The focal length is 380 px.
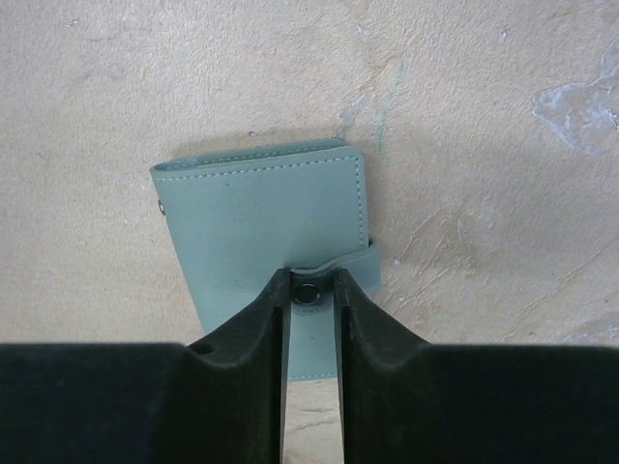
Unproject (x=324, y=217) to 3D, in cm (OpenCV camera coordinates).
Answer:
(0.3, -0.8, 14.5)

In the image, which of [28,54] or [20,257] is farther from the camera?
[20,257]

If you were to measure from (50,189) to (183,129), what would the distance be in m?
0.07

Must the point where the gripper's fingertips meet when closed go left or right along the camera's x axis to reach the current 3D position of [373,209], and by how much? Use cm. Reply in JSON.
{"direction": "right", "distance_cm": 2.5}

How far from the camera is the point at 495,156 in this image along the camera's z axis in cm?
14.1

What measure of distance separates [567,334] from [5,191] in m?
0.26

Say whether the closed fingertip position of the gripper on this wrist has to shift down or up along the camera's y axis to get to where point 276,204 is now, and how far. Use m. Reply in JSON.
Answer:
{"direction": "up", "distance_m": 0.028}

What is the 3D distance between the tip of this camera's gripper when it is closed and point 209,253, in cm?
4.2

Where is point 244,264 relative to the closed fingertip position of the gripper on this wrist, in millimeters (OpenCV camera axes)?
(-28, -5, 4)

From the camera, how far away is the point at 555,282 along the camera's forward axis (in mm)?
164

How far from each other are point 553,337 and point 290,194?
0.14 metres

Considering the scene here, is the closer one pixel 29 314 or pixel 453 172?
pixel 453 172

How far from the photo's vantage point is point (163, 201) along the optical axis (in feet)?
0.47

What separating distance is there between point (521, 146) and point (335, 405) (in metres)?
0.16

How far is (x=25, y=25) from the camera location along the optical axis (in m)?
0.13

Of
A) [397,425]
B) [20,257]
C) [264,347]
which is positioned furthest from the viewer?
[20,257]

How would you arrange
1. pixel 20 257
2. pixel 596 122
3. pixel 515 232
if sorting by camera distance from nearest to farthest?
pixel 596 122 → pixel 515 232 → pixel 20 257

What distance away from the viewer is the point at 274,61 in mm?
132

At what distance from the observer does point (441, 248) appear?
0.16 m

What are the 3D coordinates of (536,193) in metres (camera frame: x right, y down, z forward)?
(0.086, -0.017, 0.147)

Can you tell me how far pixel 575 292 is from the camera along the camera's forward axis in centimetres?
16.5

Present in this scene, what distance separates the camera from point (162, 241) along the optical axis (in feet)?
0.55

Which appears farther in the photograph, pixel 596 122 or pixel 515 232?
pixel 515 232

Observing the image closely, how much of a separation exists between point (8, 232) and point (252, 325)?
153 mm

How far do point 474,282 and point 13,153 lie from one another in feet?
0.66

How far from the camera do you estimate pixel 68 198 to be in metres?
0.16

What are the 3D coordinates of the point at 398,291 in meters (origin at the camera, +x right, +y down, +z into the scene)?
(0.038, 0.025, 0.172)
